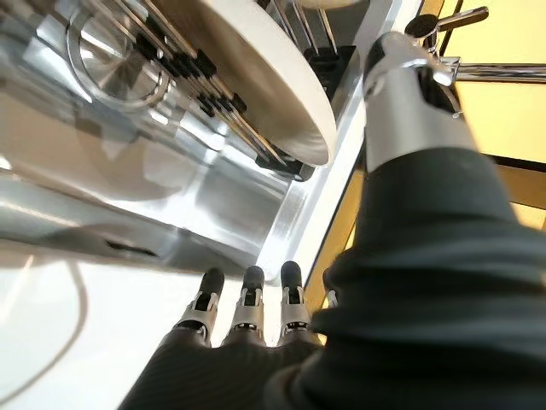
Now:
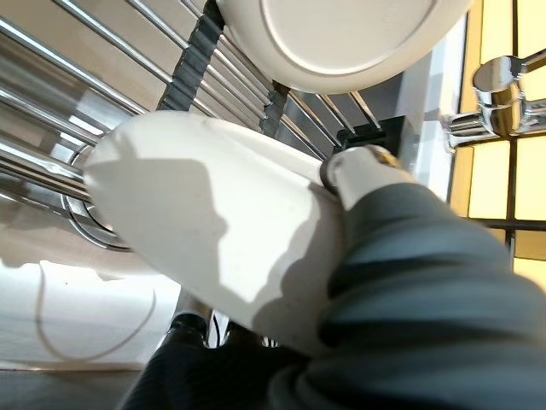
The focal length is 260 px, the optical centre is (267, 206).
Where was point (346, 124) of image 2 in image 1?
[313, 43]
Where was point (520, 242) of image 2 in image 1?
hidden
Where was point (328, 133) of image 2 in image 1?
[297, 46]
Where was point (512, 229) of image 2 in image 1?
hidden
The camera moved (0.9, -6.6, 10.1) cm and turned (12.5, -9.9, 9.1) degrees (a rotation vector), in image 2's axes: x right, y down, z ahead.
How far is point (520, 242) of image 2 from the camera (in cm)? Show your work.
Same point in image 1: hidden, so can't triangulate
Depth: about 29.3 cm
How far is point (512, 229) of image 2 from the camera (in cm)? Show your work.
Same point in image 1: hidden, so can't triangulate
Depth: about 30.0 cm
